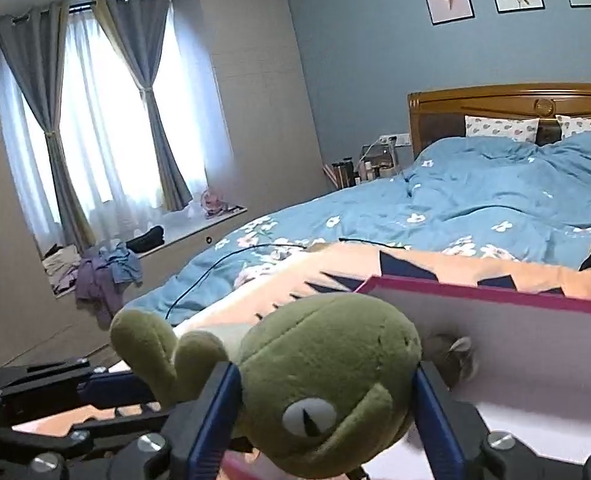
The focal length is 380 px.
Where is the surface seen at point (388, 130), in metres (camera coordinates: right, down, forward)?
(0.614, -0.752, 2.416)

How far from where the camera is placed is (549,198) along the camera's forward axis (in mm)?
1037

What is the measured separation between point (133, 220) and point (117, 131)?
61.6 centimetres

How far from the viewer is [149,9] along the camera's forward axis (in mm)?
2205

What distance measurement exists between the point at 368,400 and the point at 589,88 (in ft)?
6.77

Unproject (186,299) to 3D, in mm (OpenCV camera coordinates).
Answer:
(-310, 164, 1022)

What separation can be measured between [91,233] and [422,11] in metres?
2.47

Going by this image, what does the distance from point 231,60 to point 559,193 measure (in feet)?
7.03

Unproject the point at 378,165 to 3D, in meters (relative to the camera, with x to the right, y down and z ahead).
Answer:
(0.541, -0.495, 2.394)

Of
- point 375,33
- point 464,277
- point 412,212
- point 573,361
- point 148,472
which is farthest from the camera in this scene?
point 375,33

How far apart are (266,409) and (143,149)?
8.413 ft

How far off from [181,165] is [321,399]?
2606mm

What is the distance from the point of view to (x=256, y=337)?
4.45 inches

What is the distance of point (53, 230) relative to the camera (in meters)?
2.01

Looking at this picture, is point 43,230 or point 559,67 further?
point 43,230

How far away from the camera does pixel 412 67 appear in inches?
82.78

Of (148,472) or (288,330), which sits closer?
(148,472)

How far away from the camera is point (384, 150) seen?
2.41 metres

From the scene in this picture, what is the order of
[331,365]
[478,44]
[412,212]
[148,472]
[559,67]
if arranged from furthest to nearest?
1. [478,44]
2. [559,67]
3. [412,212]
4. [331,365]
5. [148,472]

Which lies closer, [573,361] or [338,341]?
[338,341]

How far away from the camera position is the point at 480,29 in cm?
168.5

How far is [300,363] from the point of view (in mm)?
102

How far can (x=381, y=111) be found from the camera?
239.4 cm
